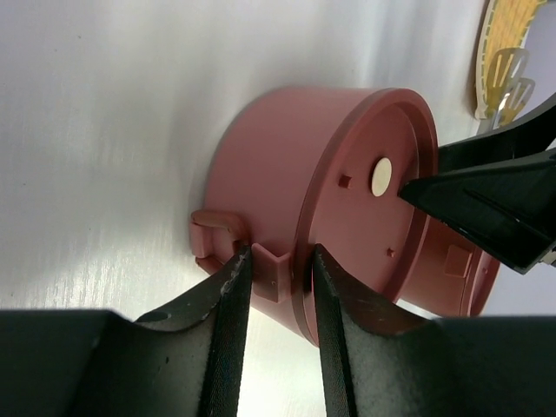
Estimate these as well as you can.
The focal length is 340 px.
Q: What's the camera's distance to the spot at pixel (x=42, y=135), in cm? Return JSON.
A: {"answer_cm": 11.8}
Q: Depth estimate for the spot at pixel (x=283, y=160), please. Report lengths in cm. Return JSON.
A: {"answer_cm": 14.4}
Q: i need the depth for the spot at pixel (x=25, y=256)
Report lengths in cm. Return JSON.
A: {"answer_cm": 12.3}
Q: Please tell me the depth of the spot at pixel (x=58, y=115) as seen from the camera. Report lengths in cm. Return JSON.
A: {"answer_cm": 12.0}
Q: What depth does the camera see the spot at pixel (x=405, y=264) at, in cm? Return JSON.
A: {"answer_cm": 23.3}
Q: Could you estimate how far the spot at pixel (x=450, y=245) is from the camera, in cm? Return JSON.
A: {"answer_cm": 29.8}
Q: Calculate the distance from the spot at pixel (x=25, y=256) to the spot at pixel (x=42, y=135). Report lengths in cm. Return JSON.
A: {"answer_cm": 4.5}
